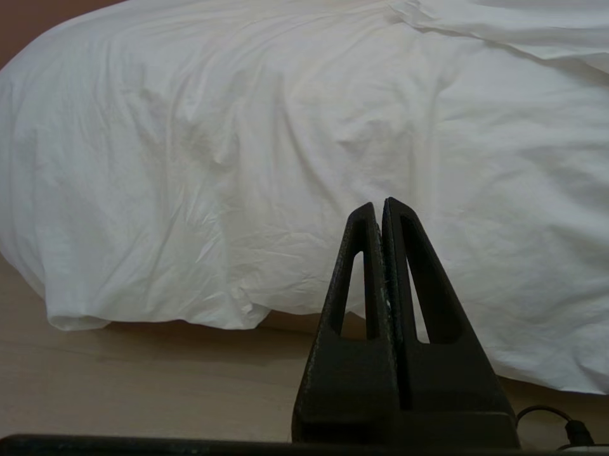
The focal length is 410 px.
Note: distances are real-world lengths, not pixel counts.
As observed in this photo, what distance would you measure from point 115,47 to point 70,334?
26.72 inches

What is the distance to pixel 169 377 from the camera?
0.872 m

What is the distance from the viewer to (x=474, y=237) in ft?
1.574

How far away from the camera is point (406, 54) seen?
51.3 cm

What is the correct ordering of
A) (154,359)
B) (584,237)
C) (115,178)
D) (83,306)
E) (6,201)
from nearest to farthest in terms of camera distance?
(584,237) → (115,178) → (83,306) → (6,201) → (154,359)

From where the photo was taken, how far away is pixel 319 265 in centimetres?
52.8

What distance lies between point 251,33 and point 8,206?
499mm

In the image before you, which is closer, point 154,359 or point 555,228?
point 555,228

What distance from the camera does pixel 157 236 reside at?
0.612m

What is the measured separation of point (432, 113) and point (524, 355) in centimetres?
34.8

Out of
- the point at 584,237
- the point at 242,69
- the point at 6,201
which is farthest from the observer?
the point at 6,201

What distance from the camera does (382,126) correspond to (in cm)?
48.9

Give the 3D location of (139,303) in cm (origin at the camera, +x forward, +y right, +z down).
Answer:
(64.8, -24.6, 11.5)

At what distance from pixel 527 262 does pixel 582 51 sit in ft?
0.863

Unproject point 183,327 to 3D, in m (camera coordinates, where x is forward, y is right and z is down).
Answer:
(0.960, -0.270, 0.226)

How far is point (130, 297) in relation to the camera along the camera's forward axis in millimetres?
643

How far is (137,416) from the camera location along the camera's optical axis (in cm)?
81.6

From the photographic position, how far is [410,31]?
550mm

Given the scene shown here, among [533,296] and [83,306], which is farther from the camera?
[83,306]

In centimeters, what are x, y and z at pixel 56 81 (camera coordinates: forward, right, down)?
(65.2, -36.6, -21.9)

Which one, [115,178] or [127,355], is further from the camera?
[127,355]

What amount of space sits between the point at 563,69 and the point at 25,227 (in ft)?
2.671

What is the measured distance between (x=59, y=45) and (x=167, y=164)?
292mm
